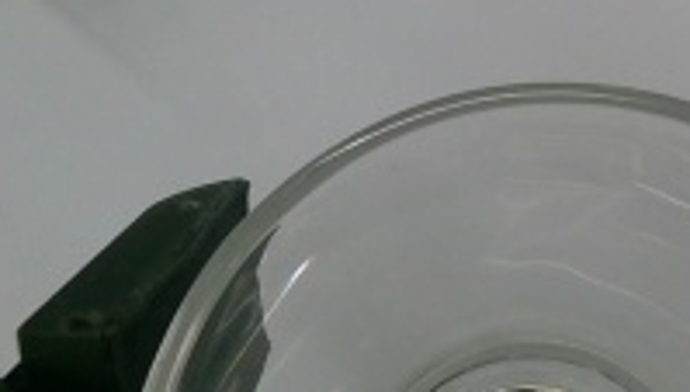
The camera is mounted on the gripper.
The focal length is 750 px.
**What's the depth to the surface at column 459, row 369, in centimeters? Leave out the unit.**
13.0

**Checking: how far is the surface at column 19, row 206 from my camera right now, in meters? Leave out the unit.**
0.196

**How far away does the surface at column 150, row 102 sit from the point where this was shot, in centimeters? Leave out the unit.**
20.6

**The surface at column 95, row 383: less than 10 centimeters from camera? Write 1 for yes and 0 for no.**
1

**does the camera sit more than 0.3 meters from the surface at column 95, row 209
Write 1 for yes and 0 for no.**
0

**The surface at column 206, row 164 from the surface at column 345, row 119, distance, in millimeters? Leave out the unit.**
36

